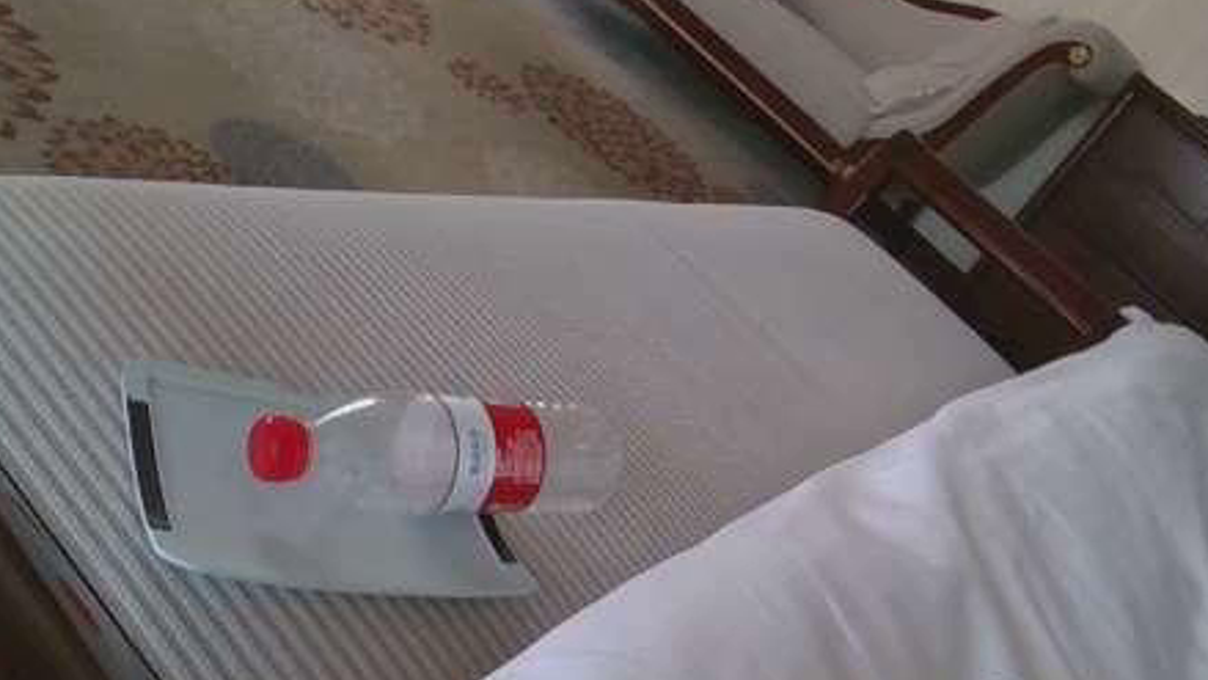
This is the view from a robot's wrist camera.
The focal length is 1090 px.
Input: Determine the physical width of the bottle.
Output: I'd estimate 5.8 cm.
